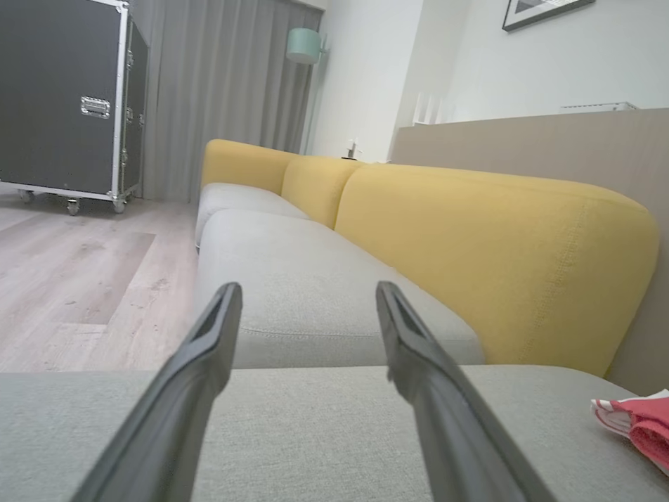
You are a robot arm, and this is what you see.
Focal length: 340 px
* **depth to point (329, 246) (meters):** 1.12
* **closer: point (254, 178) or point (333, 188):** point (333, 188)
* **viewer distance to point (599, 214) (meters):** 0.68
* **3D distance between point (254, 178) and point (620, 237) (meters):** 2.37
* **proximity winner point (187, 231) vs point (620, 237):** point (620, 237)
